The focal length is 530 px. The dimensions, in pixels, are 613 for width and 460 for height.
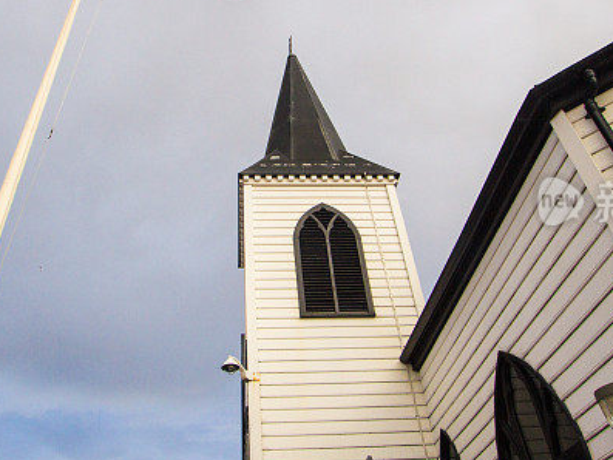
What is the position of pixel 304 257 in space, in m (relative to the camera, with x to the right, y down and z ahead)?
(-0.07, 0.56, 11.57)

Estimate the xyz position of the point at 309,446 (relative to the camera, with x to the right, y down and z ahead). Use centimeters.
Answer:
(2, 358, 904)

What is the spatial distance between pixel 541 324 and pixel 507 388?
51.2 inches

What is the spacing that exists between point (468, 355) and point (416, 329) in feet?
5.39

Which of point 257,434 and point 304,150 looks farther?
point 304,150

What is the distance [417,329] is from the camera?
31.1 ft

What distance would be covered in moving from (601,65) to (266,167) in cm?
856

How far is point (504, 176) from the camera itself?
6.56m

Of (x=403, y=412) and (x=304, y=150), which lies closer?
(x=403, y=412)

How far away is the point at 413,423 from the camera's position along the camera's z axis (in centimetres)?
955

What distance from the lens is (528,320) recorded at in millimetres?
6248

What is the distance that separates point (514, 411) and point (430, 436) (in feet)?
9.86

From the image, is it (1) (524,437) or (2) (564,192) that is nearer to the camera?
(2) (564,192)

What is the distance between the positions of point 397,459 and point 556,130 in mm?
6097

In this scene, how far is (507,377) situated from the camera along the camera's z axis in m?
6.89

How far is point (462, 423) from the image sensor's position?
8.22 m

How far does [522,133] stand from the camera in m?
6.01

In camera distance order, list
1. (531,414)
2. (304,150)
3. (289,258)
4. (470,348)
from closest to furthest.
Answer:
1. (531,414)
2. (470,348)
3. (289,258)
4. (304,150)

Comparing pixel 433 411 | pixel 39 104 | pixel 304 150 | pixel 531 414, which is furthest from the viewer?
pixel 304 150

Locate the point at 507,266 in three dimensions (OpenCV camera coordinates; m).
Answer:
(2.43, 0.43, 6.76)

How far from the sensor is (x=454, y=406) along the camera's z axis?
27.8ft

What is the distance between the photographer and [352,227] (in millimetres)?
12217

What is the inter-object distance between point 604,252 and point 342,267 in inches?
270
